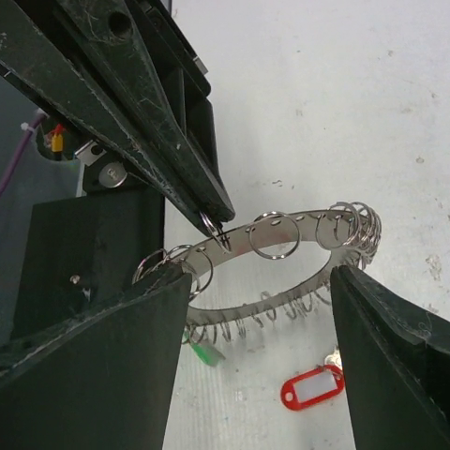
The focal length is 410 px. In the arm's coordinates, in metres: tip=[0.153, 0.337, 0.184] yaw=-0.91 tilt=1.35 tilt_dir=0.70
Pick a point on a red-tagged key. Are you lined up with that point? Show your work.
Red-tagged key: pixel (314, 386)
Going straight down, the gripper lands at: (297, 356)
Gap right in the picture ≈ 0.011 m
Gap up in the picture ≈ -0.021 m
Picture right, in the arm's axes = (cos(yaw), sin(yaw)) = (cos(-0.91), sin(-0.91)) = (0.614, -0.790)
Picture up, in the arm's axes = (-sin(yaw), cos(yaw)) = (0.790, 0.614)
Move = gap right · picture right + gap up · picture up = 0.011 · (0.614, -0.790) + (-0.021) · (0.790, 0.614) = (-0.010, -0.022) m
New position = tip + move = (0.153, 0.337) + (-0.010, -0.022) = (0.143, 0.315) m
Distance to move = √((-0.010)² + (-0.022)²) = 0.024 m
Lined up (within 0.02 m)? 0.024 ≥ 0.02, so no
